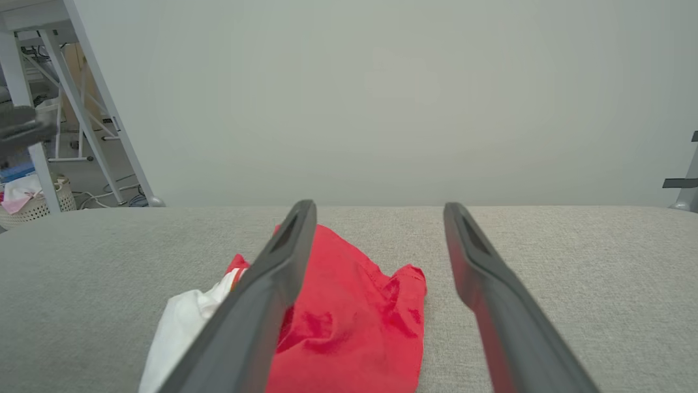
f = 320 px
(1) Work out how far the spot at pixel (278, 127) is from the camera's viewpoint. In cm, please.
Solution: 67.0cm.
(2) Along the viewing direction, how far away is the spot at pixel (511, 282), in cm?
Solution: 7.2cm.
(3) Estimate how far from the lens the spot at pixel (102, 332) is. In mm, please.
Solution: 289mm.
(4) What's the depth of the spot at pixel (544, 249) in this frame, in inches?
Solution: 12.7in.
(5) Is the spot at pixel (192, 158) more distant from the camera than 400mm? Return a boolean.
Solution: True
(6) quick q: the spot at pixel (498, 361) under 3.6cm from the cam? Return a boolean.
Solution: False
